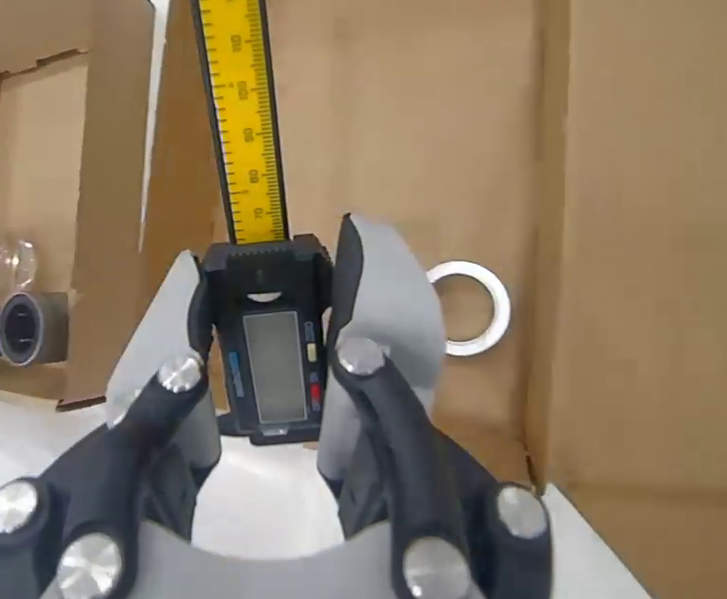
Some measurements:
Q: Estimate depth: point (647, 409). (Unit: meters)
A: 0.187 m
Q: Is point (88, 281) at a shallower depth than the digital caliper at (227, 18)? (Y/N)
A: N
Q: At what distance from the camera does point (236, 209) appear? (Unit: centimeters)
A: 11.8 cm
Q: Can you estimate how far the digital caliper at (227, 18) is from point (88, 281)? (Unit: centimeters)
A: 24.3 cm
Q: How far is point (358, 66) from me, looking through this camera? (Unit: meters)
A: 0.282 m
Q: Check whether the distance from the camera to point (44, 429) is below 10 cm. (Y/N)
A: N
